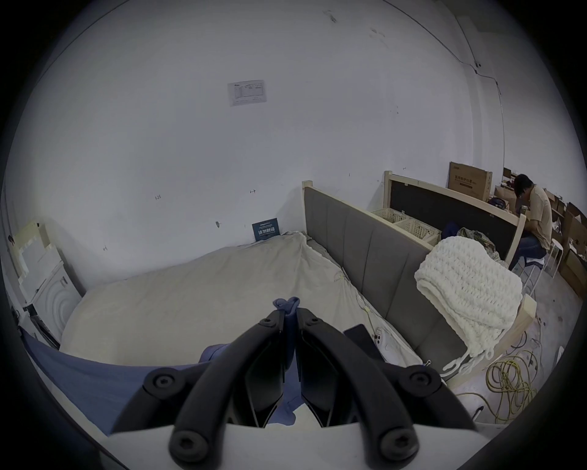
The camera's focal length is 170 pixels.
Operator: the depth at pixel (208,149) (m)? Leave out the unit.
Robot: 0.864
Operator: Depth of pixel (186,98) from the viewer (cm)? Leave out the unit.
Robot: 67.2
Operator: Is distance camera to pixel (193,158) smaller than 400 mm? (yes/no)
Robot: No.
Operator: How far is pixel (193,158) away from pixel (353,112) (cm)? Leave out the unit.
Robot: 115.4
